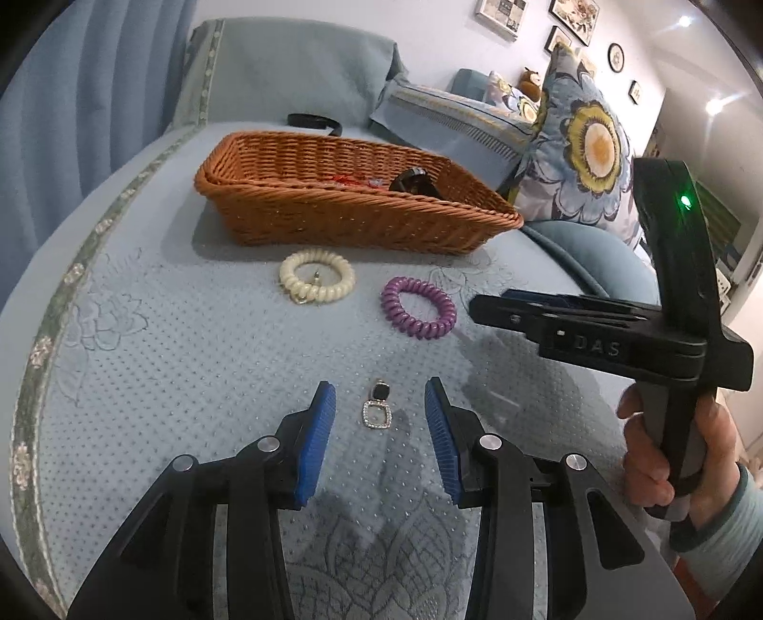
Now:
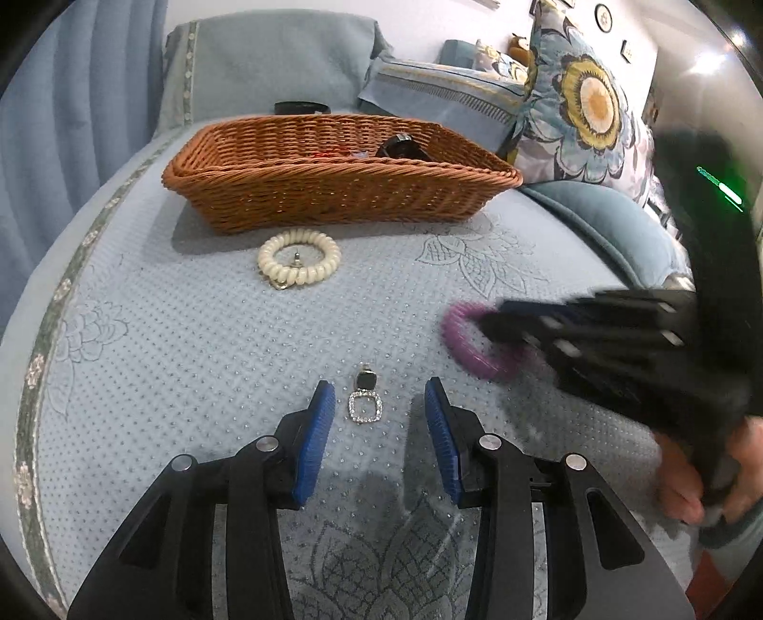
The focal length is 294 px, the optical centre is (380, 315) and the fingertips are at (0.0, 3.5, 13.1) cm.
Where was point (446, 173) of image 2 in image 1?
[457, 212]
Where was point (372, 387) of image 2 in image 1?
[384, 397]
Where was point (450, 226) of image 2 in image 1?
[453, 259]
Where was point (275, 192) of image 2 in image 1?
[300, 212]
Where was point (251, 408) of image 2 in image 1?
[272, 409]
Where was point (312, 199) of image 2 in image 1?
[332, 222]
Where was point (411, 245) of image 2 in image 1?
[418, 274]
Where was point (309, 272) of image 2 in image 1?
[328, 291]
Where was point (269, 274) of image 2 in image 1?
[291, 289]
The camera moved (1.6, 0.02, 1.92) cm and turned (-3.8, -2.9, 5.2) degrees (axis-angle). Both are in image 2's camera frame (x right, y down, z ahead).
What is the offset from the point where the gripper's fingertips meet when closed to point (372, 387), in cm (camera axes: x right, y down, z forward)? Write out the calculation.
Same point in image 1: (384, 397)
Lens distortion: small
Without the rotation = (384, 397) rotated by (3.8, 2.9, -5.2) degrees = (405, 375)
Parallax in x = 405 - 372 = 33 px
Pixels from centre = 405 - 380 = 25 px
Depth = (focal length * move right - pixels from centre * move ahead) / parallax = (294 * 1.6 - 25 * 1.92) / 33 = (470.4 - 48) / 33 = 422.4 / 33 = 12.8 cm
Right of the camera = (x - centre x) * depth / focal length = (372 - 380) * 12.8 / 294 = -0.3 cm
Down from the camera = (y - centre y) * depth / focal length = (387 - 315) * 12.8 / 294 = 3.1 cm
Offset = (right, down, depth) - fingertips = (-0.3, 3.1, 12.8) - (0.0, 3.5, 13.1) = (-0.3, -0.4, -0.3) cm
Would the fingertips close on that exact spot? yes
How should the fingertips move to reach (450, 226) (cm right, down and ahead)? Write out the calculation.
Same point in image 1: (453, 259)
Lens distortion: too large to triangulate
Estimated depth ≈ 25.5 cm
Right of the camera ≈ 6.4 cm
Down from the camera ≈ -8.2 cm
Offset = (right, down, depth) - fingertips = (6.4, -8.2, 25.5) - (0.0, 3.5, 13.1) = (6.4, -11.7, 12.4) cm
Would the fingertips close on that exact spot? no
